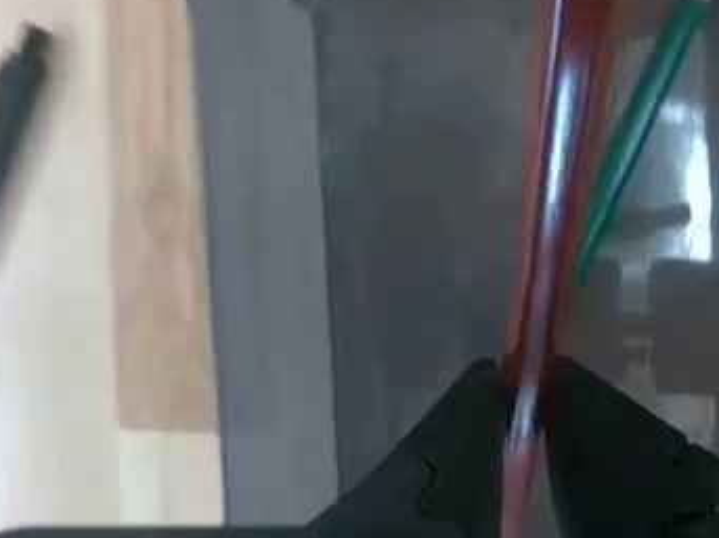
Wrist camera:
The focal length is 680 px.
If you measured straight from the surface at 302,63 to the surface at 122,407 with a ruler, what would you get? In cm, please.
Close to 11.5 cm.

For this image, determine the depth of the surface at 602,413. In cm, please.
The camera is 8.0 cm from the surface at 602,413.

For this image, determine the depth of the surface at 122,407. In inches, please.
I'd say 8.5 in.

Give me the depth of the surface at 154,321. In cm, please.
Roughly 21.1 cm.

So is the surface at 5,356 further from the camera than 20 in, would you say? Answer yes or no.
No

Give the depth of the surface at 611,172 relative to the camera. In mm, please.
172 mm.

